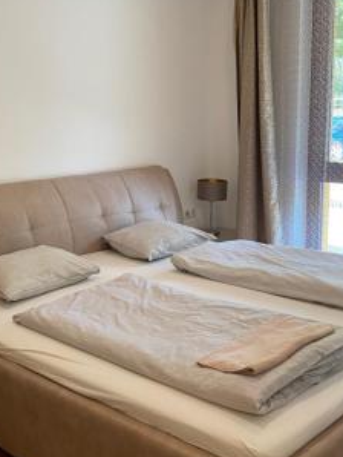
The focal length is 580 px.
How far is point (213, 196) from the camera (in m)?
4.234
